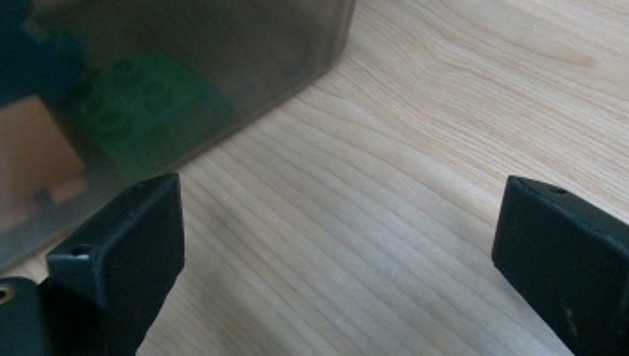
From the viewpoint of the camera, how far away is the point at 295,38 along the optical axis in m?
0.14

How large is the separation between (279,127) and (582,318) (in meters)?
0.11

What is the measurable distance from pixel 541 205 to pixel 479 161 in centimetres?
6.7

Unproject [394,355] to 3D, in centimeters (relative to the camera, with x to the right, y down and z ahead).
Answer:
(2.2, 4.9, 10.9)

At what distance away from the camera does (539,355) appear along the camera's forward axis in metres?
0.11

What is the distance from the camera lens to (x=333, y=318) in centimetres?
11.3

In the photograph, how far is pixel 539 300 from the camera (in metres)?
0.08

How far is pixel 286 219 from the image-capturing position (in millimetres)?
130

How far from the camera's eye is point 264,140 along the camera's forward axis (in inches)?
5.81

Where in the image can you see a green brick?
[134, 109]

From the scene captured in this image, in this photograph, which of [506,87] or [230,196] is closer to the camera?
[230,196]

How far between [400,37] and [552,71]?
68 mm

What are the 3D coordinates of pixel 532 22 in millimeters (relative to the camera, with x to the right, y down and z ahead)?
(106, -76, 194)

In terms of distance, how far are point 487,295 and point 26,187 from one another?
0.14 m

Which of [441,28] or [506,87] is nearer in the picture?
[506,87]

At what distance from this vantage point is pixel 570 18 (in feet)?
0.64

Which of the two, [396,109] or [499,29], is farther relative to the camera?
[499,29]

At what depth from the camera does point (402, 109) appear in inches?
6.30
